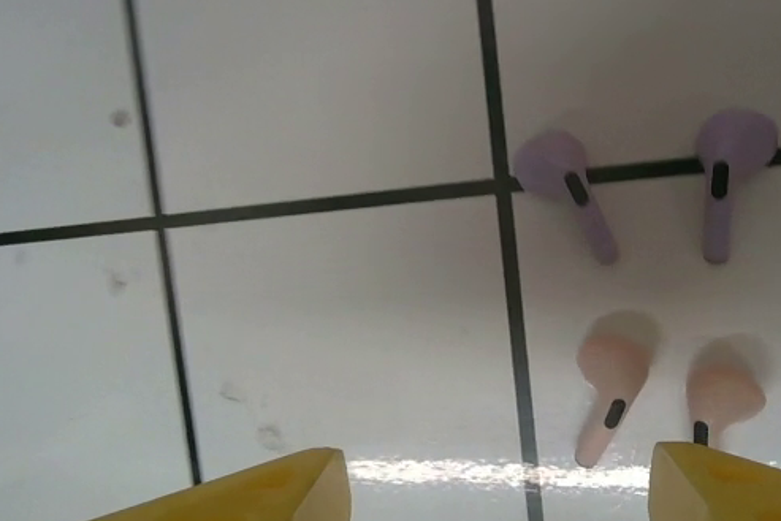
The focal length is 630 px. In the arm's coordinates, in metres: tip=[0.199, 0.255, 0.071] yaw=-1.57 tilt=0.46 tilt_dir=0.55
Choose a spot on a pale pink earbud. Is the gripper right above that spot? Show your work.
Pale pink earbud: pixel (613, 363)
Going straight down, the gripper lands at: (560, 369)
Offset right in the picture ≈ 0.012 m
Offset up in the picture ≈ 0.002 m
Picture right, in the arm's axes = (cos(yaw), sin(yaw)) = (cos(-1.57), sin(-1.57)) = (0.001, -1.000)
Picture up, in the arm's axes = (-sin(yaw), cos(yaw)) = (1.000, 0.001)
Move = offset right × picture right + offset up × picture up = 0.012 × (0.001, -1.000) + 0.002 × (1.000, 0.001) = (0.002, -0.012) m
Target = tip + move = (0.199, 0.255) + (0.002, -0.012) = (0.201, 0.243) m
Length of the move = √(0.002² + (-0.012)²) = 0.012 m
Lined up (within 0.02 m)? 0.012 < 0.02, so yes
